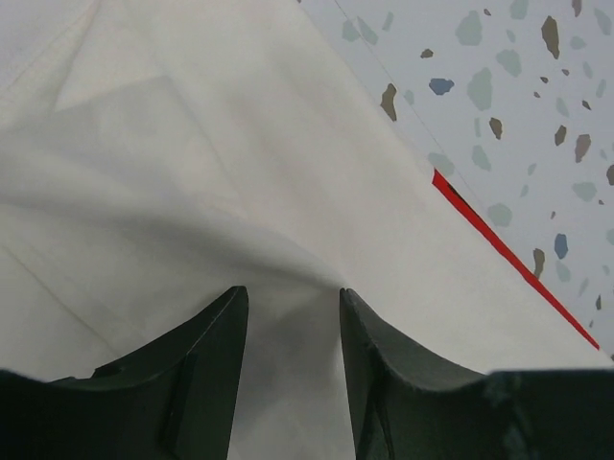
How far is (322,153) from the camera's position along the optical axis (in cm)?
16.4

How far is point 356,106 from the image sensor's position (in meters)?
0.170

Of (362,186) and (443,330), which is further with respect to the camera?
(443,330)

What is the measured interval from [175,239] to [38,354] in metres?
0.061

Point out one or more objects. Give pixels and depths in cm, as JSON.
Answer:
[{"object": "cloth", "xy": [241, 172], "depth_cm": 15.7}]

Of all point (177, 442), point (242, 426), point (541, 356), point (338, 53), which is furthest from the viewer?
point (541, 356)

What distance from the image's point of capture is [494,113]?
21.0 cm

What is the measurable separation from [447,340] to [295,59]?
15.5cm

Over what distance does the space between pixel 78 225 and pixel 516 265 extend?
0.724 feet

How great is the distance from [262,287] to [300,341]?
2.9cm

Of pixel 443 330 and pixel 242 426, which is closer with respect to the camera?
pixel 242 426

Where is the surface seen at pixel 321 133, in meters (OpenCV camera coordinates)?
(0.004, -0.044, 0.166)

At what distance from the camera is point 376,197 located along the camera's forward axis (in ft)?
0.565

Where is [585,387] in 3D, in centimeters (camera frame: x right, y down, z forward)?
(2.4, 1.4, 3.3)

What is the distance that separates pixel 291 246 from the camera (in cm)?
15.7

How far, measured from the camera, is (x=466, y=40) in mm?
203

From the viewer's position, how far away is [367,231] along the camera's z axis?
171mm

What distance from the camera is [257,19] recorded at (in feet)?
0.531
